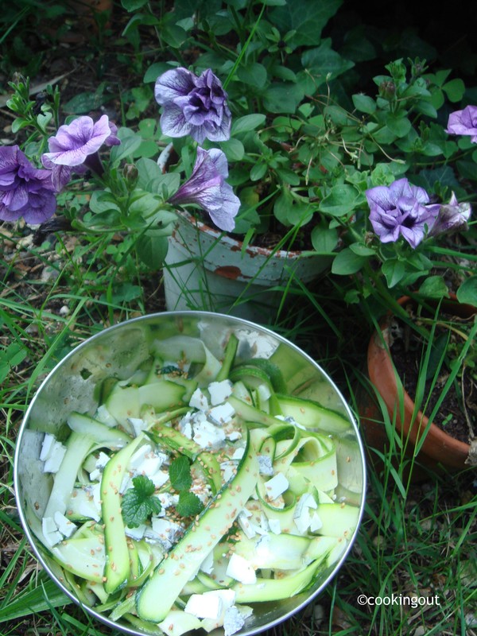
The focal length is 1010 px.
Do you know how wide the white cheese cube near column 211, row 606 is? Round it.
1in.

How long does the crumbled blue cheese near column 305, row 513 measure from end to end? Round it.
1in.

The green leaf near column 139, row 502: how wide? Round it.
1in.

